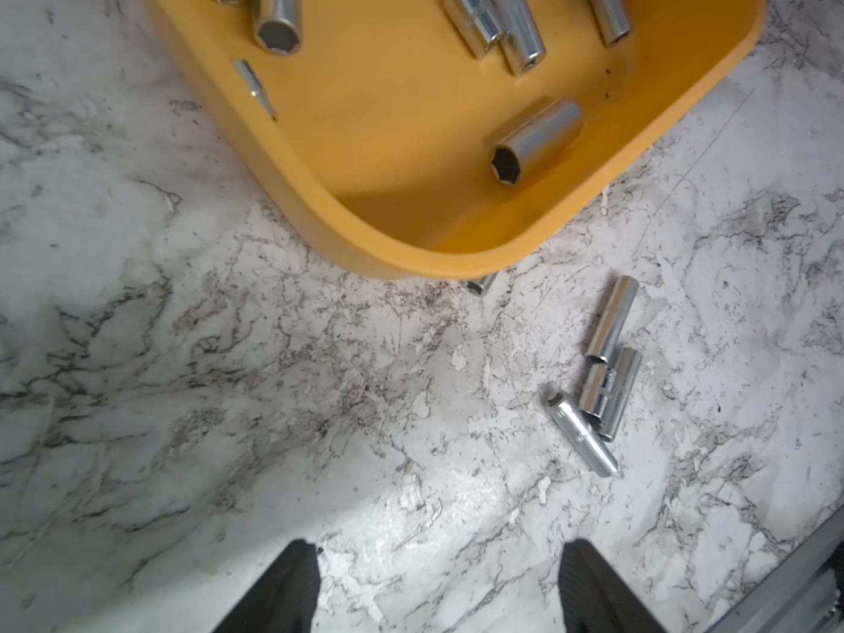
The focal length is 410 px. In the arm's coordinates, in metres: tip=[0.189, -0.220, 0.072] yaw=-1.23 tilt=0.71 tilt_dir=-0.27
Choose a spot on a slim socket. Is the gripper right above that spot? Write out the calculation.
Slim socket: pixel (566, 416)
Going straight down, the gripper lands at: (357, 488)
Error right in the image ~ 0.093 m
Error up in the image ~ 0.021 m
Image right, in the arm's axes = (cos(yaw), sin(yaw)) = (cos(-1.23), sin(-1.23)) = (0.334, -0.942)
Image up, in the arm's axes = (-sin(yaw), cos(yaw)) = (0.942, 0.334)
Move = error right * image right + error up * image up = 0.093 * (0.334, -0.942) + 0.021 * (0.942, 0.334) = (0.051, -0.081) m
New position = tip + move = (0.189, -0.220) + (0.051, -0.081) = (0.240, -0.301) m
Length of the move = sqrt(0.051**2 + (-0.081)**2) = 0.096 m
Lined up (within 0.02 m)? 0.096 >= 0.02, so no
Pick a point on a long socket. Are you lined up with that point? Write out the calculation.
Long socket: pixel (276, 8)
Going straight down, the gripper lands at: (357, 488)
Error right in the image ~ -0.034 m
Error up in the image ~ 0.152 m
Image right, in the arm's axes = (cos(yaw), sin(yaw)) = (cos(-1.23), sin(-1.23)) = (0.334, -0.942)
Image up, in the arm's axes = (-sin(yaw), cos(yaw)) = (0.942, 0.334)
Move = error right * image right + error up * image up = -0.034 * (0.334, -0.942) + 0.152 * (0.942, 0.334) = (0.132, 0.083) m
New position = tip + move = (0.189, -0.220) + (0.132, 0.083) = (0.321, -0.137) m
Length of the move = sqrt(0.132**2 + 0.083**2) = 0.156 m
Lined up (within 0.02 m)? 0.156 >= 0.02, so no
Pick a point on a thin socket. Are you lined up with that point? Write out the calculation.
Thin socket: pixel (550, 131)
Going straight down, the gripper lands at: (357, 488)
Error right in the image ~ 0.077 m
Error up in the image ~ 0.137 m
Image right, in the arm's axes = (cos(yaw), sin(yaw)) = (cos(-1.23), sin(-1.23)) = (0.334, -0.942)
Image up, in the arm's axes = (-sin(yaw), cos(yaw)) = (0.942, 0.334)
Move = error right * image right + error up * image up = 0.077 * (0.334, -0.942) + 0.137 * (0.942, 0.334) = (0.155, -0.027) m
New position = tip + move = (0.189, -0.220) + (0.155, -0.027) = (0.344, -0.247) m
Length of the move = sqrt(0.155**2 + (-0.027)**2) = 0.157 m
Lined up (within 0.02 m)? 0.157 >= 0.02, so no
